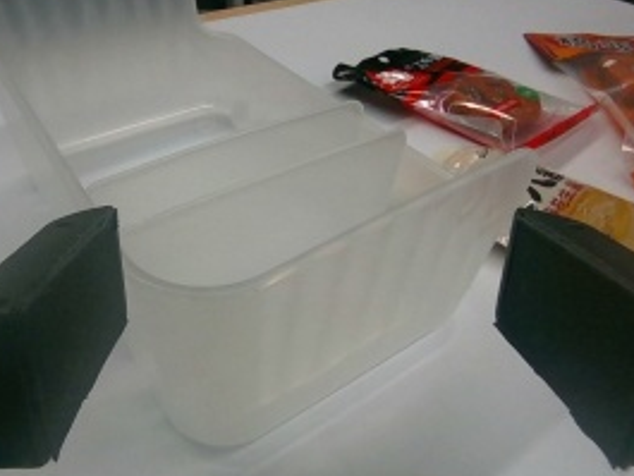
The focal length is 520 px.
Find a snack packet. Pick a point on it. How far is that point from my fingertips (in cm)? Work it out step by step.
Where the fingertips would meet: at (326, 263), depth ≈ 11.2 cm
Snack packet: at (510, 116), depth ≈ 31.7 cm
Ahead = object depth - fingertip depth = 31.7 - 11.2 = 20.5 cm
Right of the fingertips ≈ 13.2 cm
Down from the fingertips ≈ -8.7 cm
Total distance = sqrt(ahead^2 + right^2 + down^2) = sqrt(20.5^2 + 13.2^2 + (-8.7)^2) = 25.9 cm
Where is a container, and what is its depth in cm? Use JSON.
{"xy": [197, 161], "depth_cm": 19.4}
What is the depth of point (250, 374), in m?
0.14
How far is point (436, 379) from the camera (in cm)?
20.0
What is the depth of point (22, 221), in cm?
26.1
